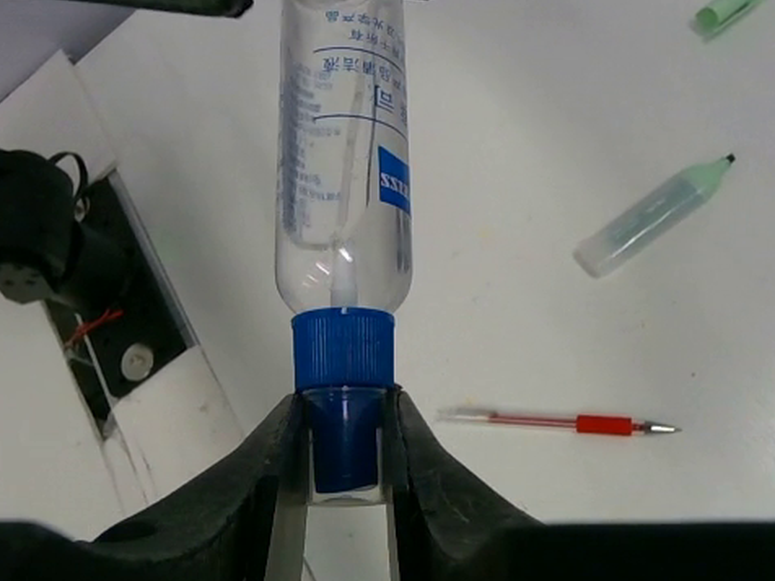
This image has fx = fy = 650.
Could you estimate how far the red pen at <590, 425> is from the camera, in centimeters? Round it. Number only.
36

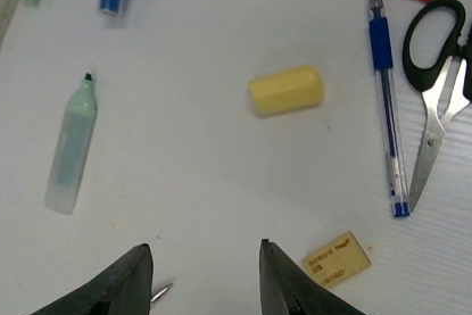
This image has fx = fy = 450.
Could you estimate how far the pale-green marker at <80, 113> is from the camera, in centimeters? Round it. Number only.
32

